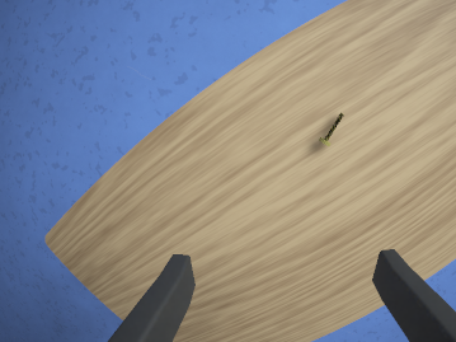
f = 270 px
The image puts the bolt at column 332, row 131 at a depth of two hundred one millimetres.
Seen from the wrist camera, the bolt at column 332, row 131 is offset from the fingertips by forty-one millimetres right.
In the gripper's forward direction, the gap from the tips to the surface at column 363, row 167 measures ninety-eight millimetres.
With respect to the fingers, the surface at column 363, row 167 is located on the right.
